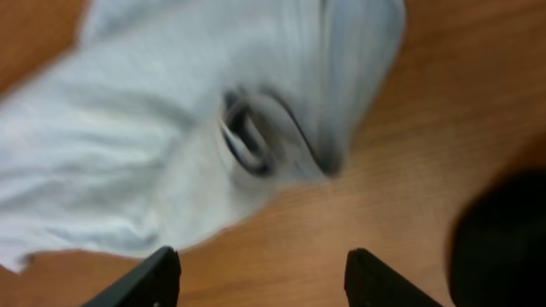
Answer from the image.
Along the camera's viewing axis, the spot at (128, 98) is 6.9 inches out.
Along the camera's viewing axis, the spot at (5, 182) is 8.9 inches out.
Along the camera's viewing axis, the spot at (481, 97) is 5.6 inches out.
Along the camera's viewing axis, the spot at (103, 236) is 8.9 inches out.
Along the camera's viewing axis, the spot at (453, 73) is 5.6 inches out.
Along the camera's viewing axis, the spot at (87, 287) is 12.2 inches out.
